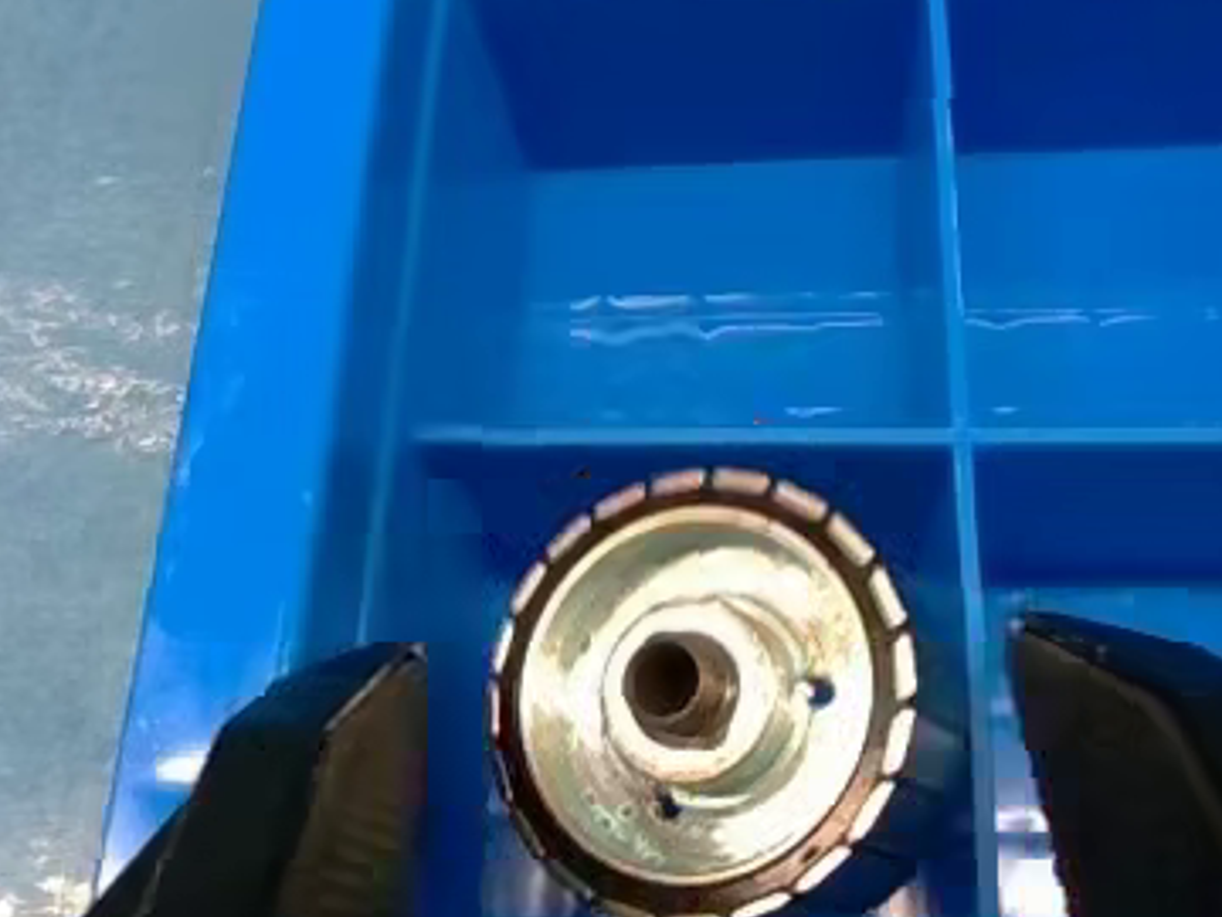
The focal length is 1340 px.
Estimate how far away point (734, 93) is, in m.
0.162
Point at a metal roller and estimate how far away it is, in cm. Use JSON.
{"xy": [714, 714], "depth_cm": 11.4}
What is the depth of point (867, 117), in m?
0.164
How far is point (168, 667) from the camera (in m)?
0.103
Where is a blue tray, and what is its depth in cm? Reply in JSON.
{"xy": [1169, 222], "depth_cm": 16.2}
